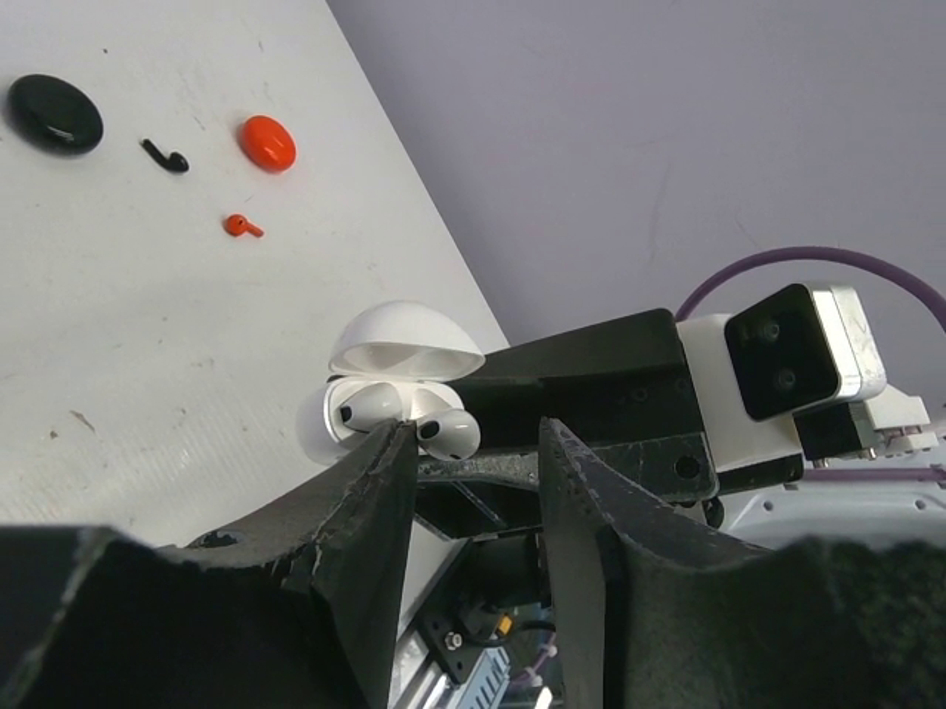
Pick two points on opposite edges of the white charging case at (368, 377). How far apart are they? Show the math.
Actual size ≈ 5.0 cm
Endpoints: (300, 407), (468, 336)
Apparent size = √((468 − 300)² + (407 − 336)²) = 182 px
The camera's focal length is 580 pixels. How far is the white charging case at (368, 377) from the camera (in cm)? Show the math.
Distance from the camera = focal length × actual size ÷ apparent size = 580 × 5.0 ÷ 182 = 15.9 cm
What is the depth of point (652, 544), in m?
0.070
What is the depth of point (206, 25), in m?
0.506
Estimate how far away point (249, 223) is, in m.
0.455
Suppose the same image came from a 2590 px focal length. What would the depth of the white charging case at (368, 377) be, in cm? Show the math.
Distance from the camera = focal length × actual size ÷ apparent size = 2590 × 5.0 ÷ 182 = 71.2 cm
